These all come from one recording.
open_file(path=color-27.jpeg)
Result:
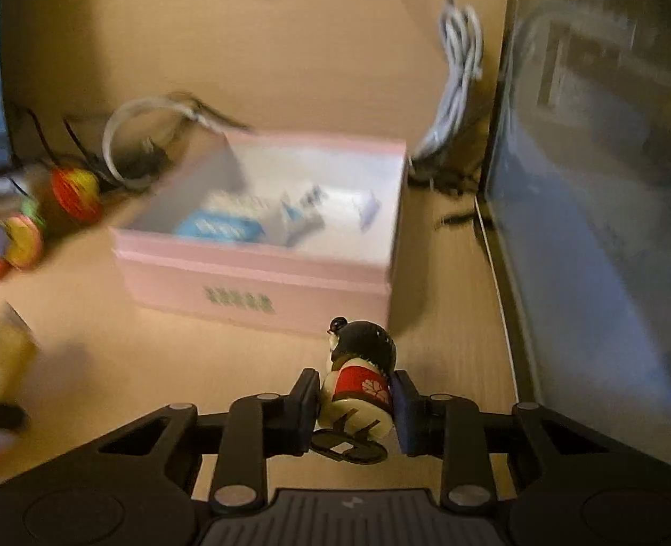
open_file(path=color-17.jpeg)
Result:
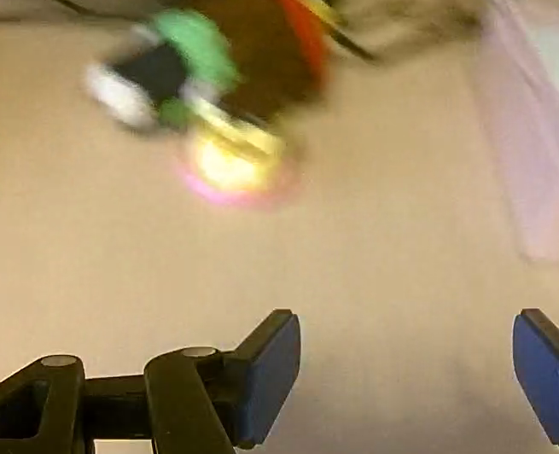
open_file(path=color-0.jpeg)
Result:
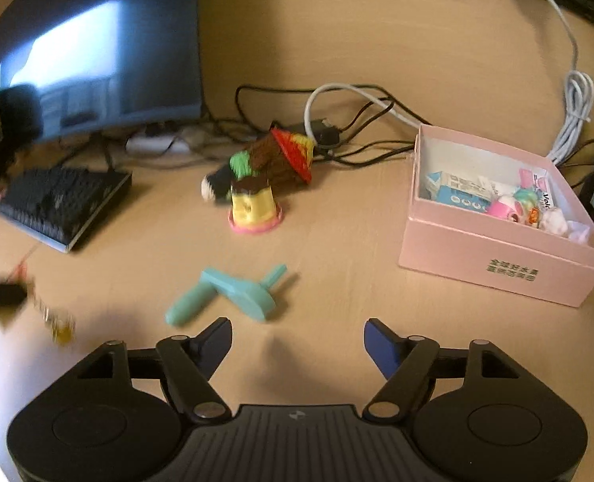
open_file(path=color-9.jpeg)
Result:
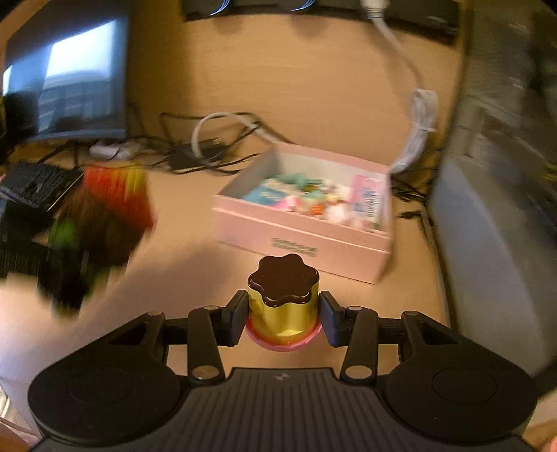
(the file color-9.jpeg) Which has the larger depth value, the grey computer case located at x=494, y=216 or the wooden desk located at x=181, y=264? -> Between the grey computer case located at x=494, y=216 and the wooden desk located at x=181, y=264, the greater distance from the camera belongs to the wooden desk.
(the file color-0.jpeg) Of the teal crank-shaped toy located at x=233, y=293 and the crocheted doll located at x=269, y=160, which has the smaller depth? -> Weighing the teal crank-shaped toy located at x=233, y=293 against the crocheted doll located at x=269, y=160 for camera distance, the nearer is the teal crank-shaped toy.
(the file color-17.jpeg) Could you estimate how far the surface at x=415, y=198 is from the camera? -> Relative to the camera, the surface at x=415, y=198 sits at a depth of 329 mm.
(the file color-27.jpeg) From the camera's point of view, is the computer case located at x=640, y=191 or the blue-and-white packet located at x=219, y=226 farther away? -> Of the blue-and-white packet located at x=219, y=226 and the computer case located at x=640, y=191, the one farther from the camera is the blue-and-white packet.
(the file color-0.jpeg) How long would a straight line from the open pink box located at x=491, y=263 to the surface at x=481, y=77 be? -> The actual distance between the open pink box located at x=491, y=263 and the surface at x=481, y=77 is close to 277 mm.
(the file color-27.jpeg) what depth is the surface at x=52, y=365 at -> By my estimate, the surface at x=52, y=365 is 245 mm from the camera.
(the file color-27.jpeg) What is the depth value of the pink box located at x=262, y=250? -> The range from the camera to the pink box located at x=262, y=250 is 232 mm.
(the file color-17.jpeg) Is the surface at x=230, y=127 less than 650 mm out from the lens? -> Yes
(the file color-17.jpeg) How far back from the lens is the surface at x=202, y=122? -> The surface at x=202, y=122 is at a depth of 286 mm.
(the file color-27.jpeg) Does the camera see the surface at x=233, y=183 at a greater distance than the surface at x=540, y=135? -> Yes
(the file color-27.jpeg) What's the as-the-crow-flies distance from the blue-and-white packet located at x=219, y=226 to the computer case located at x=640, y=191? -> Measured in 3D, the distance from the blue-and-white packet located at x=219, y=226 to the computer case located at x=640, y=191 is 267 mm.
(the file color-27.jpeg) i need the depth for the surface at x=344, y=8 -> In camera coordinates, the surface at x=344, y=8 has a depth of 339 mm.
